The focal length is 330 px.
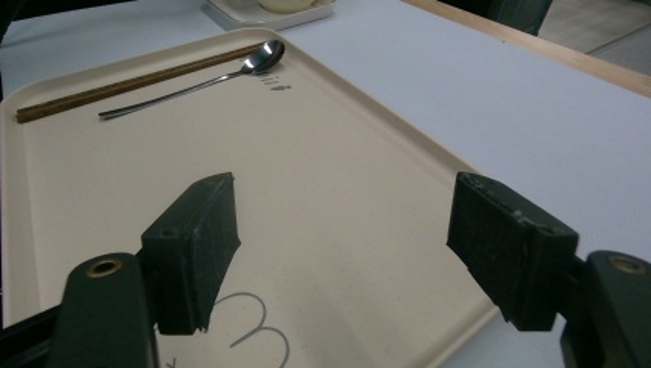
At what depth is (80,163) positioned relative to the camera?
0.249m

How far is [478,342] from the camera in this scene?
0.160m

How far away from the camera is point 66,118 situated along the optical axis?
288 millimetres

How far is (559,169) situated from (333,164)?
0.547ft

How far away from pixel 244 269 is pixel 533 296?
0.146 m

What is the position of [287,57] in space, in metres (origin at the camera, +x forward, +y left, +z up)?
(0.360, 0.040, 0.136)

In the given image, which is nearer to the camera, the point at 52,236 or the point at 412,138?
the point at 52,236

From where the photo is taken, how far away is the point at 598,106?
11.89 inches

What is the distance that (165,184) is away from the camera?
0.760 feet

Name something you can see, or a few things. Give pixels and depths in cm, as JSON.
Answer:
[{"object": "beige tray", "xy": [346, 138], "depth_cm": 26.5}, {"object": "spoon", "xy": [264, 57], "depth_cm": 33.4}]

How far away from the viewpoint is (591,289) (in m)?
0.062

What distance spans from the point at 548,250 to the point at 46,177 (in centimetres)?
30.1

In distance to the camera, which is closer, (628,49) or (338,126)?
(338,126)

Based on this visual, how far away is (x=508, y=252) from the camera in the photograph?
0.077 m

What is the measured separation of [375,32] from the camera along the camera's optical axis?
0.418 meters

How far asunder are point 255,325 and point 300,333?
0.88 inches

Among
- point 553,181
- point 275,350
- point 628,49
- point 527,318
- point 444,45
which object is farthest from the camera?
point 628,49

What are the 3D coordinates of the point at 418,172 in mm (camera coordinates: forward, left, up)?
(237, -66, 8)
